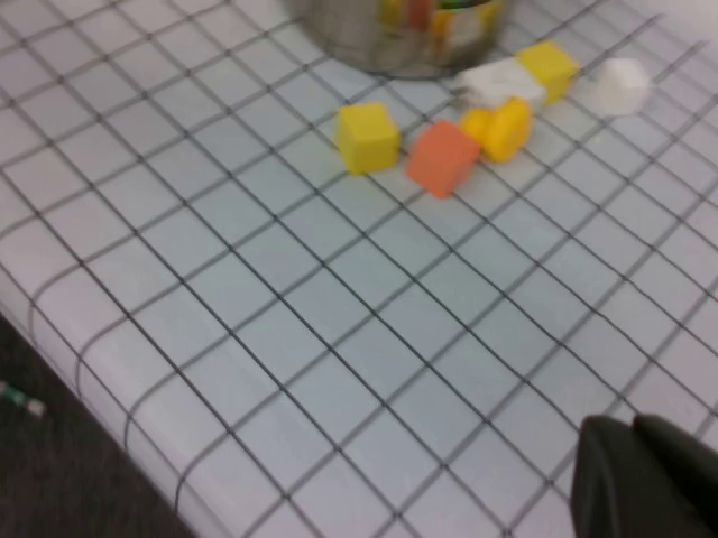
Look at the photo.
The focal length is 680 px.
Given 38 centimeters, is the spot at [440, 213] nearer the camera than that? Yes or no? No.
